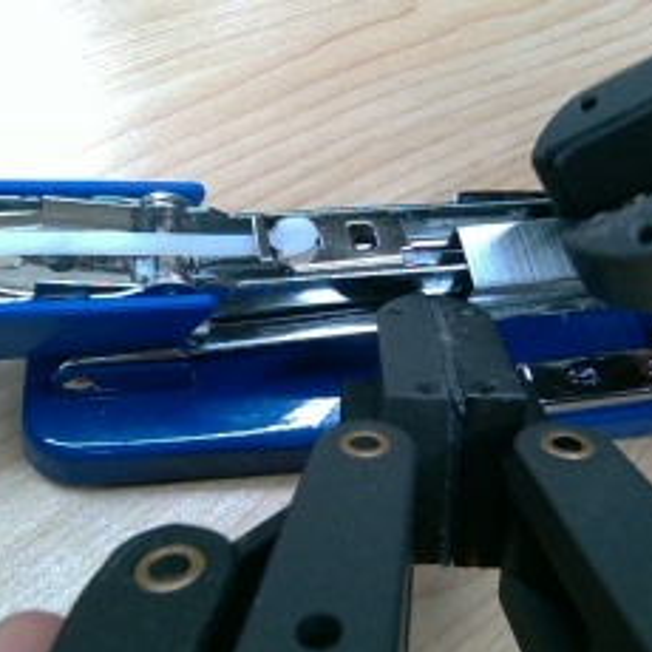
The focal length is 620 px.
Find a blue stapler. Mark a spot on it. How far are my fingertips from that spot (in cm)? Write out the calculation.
Where the fingertips would meet: at (420, 351), depth ≈ 11.2 cm
Blue stapler: at (180, 310), depth ≈ 8.7 cm
Ahead = object depth - fingertip depth = 8.7 - 11.2 = -2.5 cm
Right of the fingertips ≈ -3.6 cm
Down from the fingertips ≈ -0.6 cm
Straight-line distance = √(ahead² + right² + down²) = √((-2.5)² + (-3.6)² + (-0.6)²) = 4.4 cm
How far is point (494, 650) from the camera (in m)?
0.100
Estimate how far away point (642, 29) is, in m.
0.234
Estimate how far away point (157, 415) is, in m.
0.100
